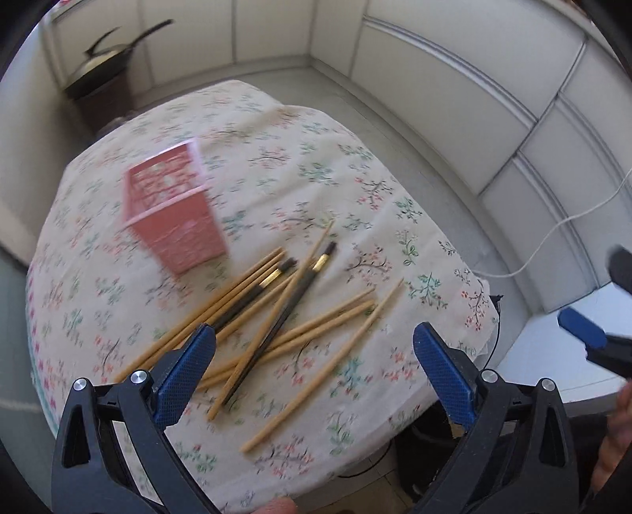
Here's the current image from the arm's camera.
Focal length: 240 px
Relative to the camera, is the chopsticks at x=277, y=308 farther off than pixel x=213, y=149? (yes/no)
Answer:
no
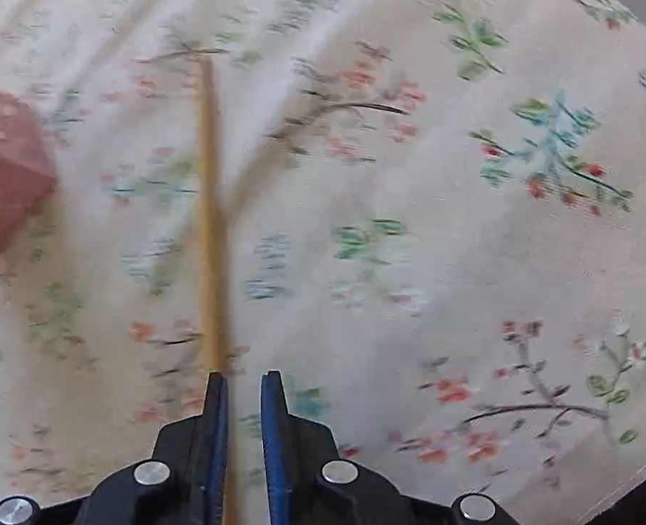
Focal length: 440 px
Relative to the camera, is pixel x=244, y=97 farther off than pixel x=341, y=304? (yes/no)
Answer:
yes
